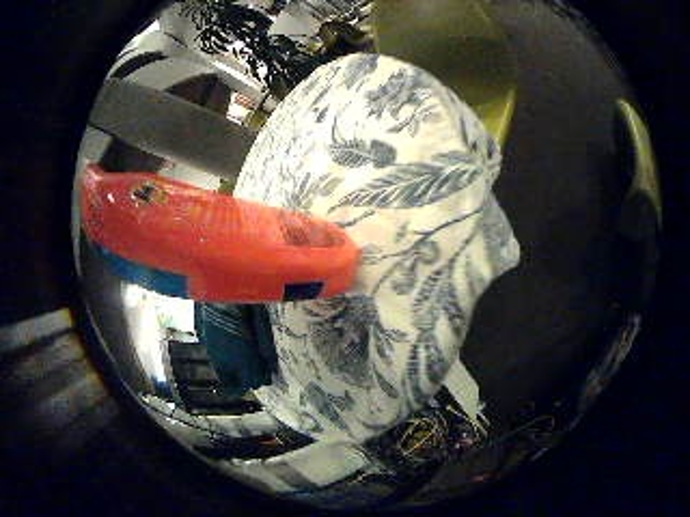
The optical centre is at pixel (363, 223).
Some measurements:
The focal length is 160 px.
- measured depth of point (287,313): 15.9 centimeters.
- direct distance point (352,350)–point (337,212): 11.4 centimeters.
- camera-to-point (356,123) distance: 15.7 centimeters.
